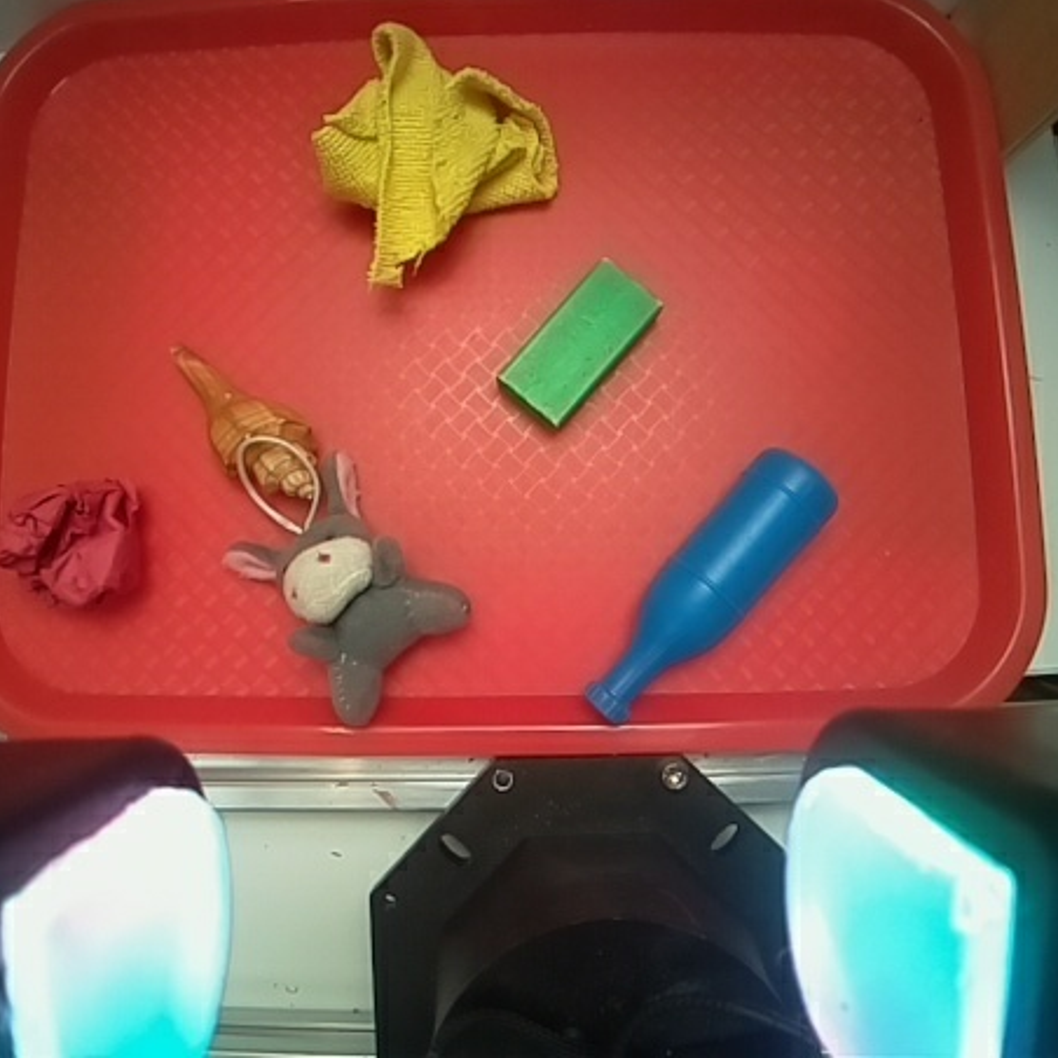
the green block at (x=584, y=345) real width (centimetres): 3
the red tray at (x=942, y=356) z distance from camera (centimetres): 30
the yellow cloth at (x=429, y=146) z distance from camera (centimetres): 28
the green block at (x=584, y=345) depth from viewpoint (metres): 0.29
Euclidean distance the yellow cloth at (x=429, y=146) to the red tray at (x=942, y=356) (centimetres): 21
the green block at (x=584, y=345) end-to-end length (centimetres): 6
